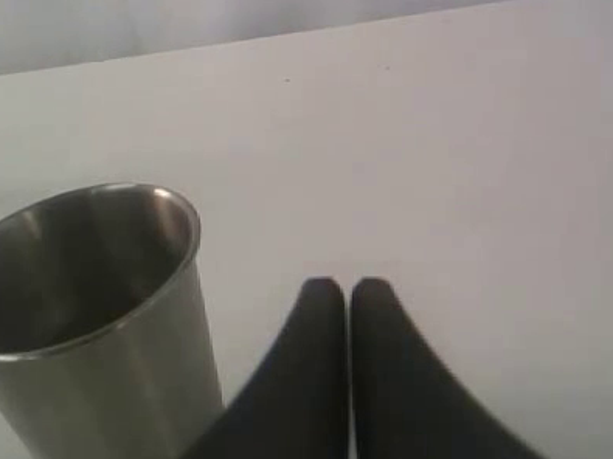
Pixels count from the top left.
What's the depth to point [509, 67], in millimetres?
about 623 mm
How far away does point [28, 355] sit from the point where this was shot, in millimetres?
about 231 mm
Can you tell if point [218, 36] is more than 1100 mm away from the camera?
no
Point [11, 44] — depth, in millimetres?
about 828 mm
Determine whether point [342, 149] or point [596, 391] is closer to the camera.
point [596, 391]
